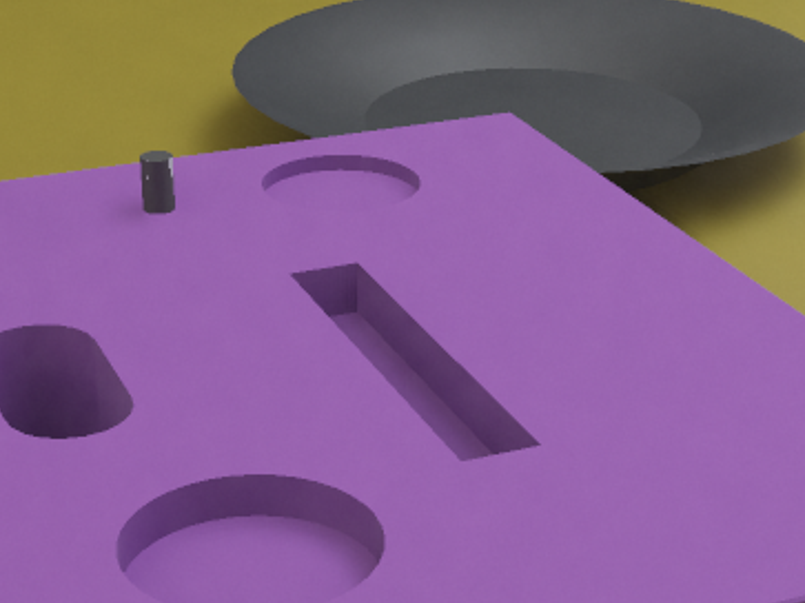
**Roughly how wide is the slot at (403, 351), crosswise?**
1.3 centimetres

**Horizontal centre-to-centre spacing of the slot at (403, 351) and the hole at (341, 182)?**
7.5 centimetres

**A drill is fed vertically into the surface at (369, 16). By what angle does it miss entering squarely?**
24 degrees

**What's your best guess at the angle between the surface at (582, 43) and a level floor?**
25 degrees

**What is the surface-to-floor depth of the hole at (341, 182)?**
0.3 centimetres

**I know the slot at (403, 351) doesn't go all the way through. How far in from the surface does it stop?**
0.9 centimetres

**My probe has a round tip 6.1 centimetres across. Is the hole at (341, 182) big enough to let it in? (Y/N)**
N

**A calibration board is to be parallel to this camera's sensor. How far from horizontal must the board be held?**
65 degrees

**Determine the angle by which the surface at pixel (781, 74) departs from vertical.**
66 degrees

